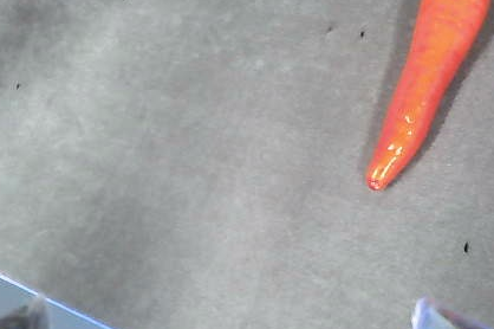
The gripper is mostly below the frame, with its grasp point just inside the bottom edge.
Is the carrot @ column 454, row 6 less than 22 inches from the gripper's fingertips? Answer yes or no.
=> Yes
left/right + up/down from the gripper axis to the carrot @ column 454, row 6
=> Right: 5.1 inches, then up: 2.8 inches
